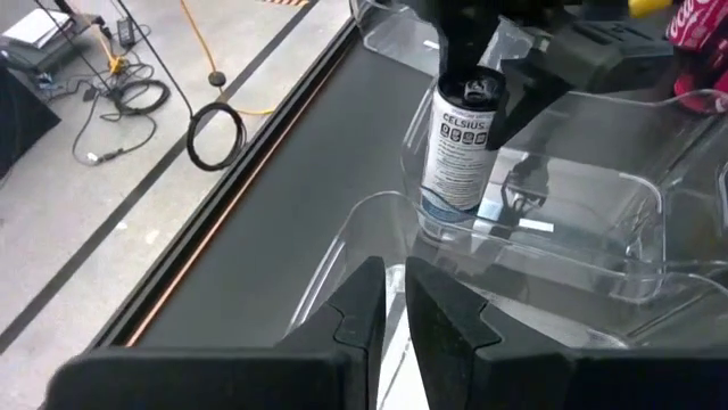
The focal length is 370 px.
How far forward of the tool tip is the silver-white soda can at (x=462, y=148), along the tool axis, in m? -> 0.161
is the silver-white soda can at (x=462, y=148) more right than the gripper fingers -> yes
